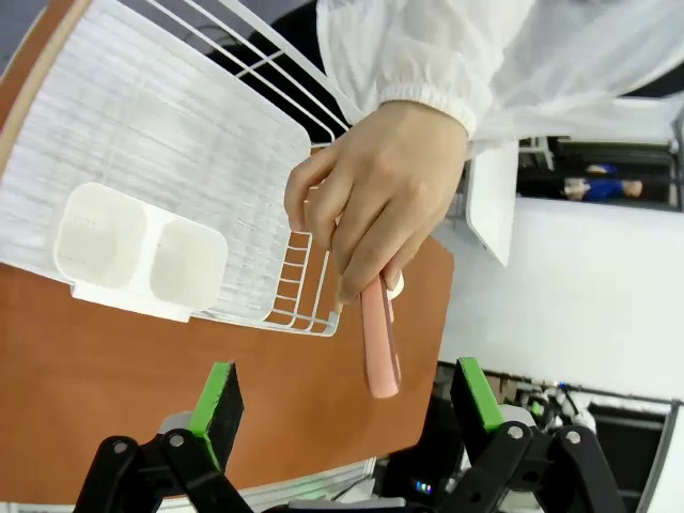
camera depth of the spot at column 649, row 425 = 2.320 m
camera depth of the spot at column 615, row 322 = 1.328 m
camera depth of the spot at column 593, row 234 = 1.474 m
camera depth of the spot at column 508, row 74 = 0.540 m
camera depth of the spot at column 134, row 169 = 0.394 m
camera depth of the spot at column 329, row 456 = 0.729 m
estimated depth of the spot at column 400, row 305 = 0.909 m
